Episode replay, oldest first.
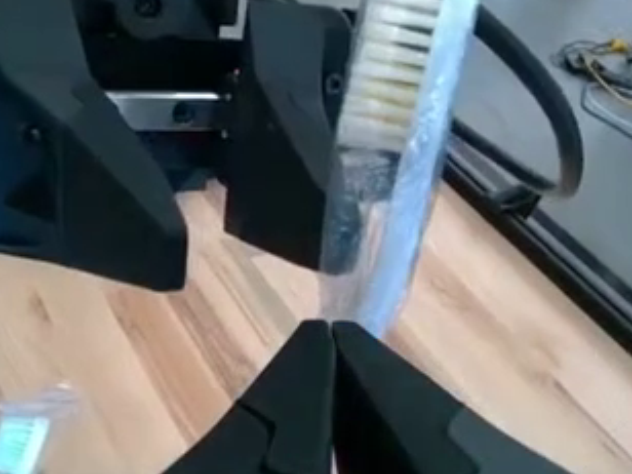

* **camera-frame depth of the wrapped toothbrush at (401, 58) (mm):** 108
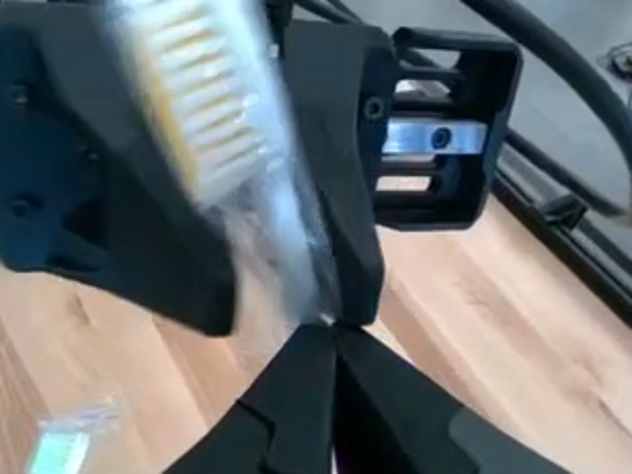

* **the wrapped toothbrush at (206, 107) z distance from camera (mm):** 108
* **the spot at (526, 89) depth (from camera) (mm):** 3072
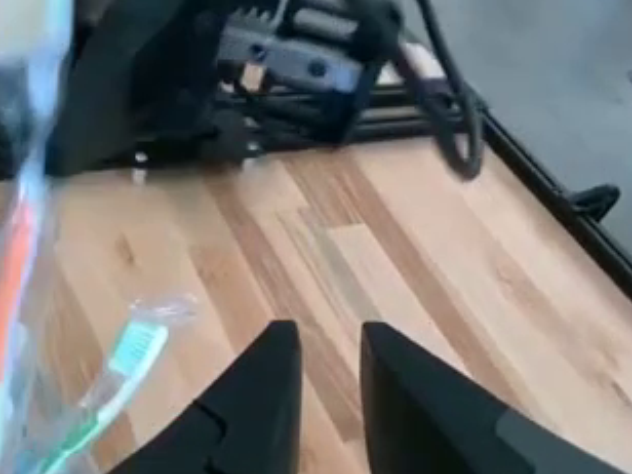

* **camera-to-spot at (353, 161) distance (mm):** 684
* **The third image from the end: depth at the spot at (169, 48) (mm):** 172
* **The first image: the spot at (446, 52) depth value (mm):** 108
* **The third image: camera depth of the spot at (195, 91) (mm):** 200
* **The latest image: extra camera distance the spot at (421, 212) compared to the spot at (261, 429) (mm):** 592
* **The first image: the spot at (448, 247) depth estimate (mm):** 663
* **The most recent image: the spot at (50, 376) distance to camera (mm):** 416
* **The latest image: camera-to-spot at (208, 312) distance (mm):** 492
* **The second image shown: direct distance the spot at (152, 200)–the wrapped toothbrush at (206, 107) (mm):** 17
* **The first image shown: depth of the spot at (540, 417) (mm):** 538
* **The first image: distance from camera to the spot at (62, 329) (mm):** 465
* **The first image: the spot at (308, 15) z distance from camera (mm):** 165
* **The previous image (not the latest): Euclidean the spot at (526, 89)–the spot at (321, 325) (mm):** 3187
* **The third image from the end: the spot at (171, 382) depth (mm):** 461
